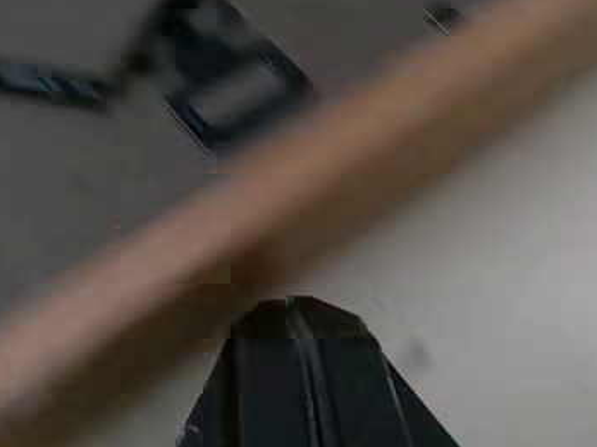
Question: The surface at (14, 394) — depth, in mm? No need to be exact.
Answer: 81 mm

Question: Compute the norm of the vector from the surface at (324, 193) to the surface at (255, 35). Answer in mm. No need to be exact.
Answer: 30 mm

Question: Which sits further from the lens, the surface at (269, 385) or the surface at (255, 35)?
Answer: the surface at (255, 35)

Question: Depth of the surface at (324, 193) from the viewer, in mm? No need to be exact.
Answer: 99 mm

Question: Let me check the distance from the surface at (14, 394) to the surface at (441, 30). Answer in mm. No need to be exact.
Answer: 82 mm

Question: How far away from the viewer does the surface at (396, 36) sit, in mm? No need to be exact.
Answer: 109 mm

